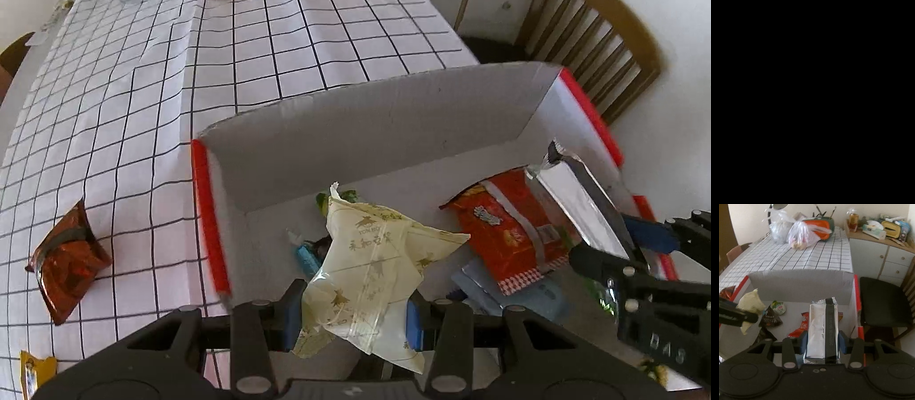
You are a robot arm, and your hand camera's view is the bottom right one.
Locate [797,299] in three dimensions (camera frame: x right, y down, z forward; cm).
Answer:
(-5.3, -0.6, 30.7)

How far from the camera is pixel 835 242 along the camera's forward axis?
59.6 cm

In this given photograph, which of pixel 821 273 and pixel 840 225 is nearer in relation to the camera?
pixel 821 273

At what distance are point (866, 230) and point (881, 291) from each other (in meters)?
0.48

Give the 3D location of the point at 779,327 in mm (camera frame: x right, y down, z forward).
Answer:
(-97, 63, 271)

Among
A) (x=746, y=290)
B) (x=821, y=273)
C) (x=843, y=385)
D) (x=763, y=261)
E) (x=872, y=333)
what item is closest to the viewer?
(x=843, y=385)

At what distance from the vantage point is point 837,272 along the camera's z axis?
225mm

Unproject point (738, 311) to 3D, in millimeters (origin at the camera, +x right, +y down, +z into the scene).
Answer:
(-115, 12, 135)

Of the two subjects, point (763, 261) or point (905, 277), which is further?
point (905, 277)

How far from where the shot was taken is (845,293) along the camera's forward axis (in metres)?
0.26

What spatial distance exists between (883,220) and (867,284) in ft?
1.86

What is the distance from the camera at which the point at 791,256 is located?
511mm

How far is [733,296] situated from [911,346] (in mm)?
1089

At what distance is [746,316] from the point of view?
151mm

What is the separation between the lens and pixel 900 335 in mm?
694

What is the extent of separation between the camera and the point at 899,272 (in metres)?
0.70

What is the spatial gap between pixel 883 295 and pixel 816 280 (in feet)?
2.24

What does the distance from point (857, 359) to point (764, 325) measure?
0.25 metres

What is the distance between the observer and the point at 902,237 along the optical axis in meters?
0.59

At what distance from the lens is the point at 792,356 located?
2.48 inches

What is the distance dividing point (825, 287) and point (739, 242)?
1437 mm

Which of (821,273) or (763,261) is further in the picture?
(763,261)

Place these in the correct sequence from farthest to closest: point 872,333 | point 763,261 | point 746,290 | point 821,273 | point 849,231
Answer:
point 872,333
point 849,231
point 763,261
point 746,290
point 821,273
